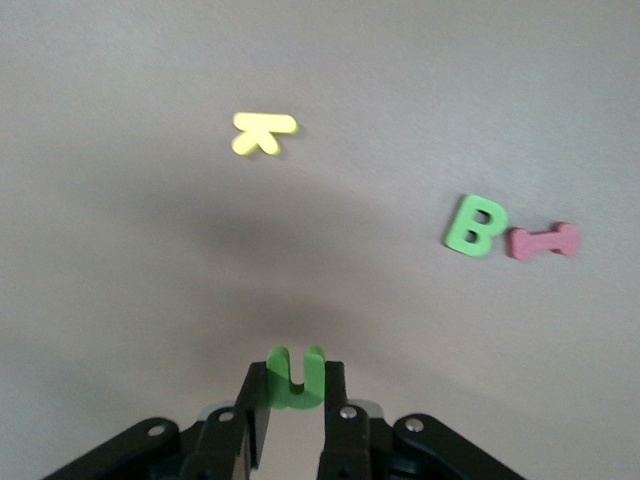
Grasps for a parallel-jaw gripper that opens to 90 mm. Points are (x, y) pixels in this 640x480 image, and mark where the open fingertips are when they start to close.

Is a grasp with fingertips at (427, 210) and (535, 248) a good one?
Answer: No

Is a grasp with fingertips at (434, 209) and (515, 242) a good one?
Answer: No

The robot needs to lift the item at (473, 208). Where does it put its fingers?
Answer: [[457, 265], [491, 185]]

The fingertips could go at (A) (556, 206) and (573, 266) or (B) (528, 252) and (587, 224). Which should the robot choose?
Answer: A

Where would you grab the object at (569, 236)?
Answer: [[524, 277], [556, 203]]

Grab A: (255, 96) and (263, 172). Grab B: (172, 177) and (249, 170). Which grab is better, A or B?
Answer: A

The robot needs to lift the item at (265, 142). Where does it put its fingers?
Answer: [[266, 94], [266, 173]]

